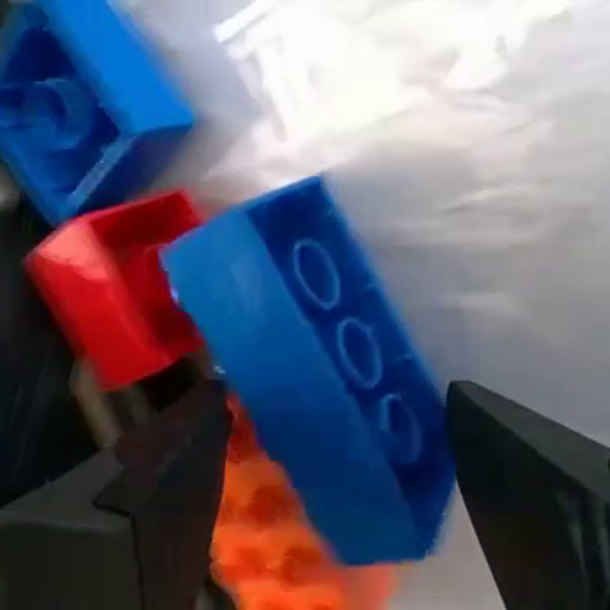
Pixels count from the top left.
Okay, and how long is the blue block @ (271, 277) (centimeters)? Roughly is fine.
6
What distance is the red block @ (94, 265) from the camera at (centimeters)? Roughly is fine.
10
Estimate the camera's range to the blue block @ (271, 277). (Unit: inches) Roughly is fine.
3
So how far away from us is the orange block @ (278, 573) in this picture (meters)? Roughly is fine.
0.12
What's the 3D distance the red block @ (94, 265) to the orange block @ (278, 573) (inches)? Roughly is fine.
3
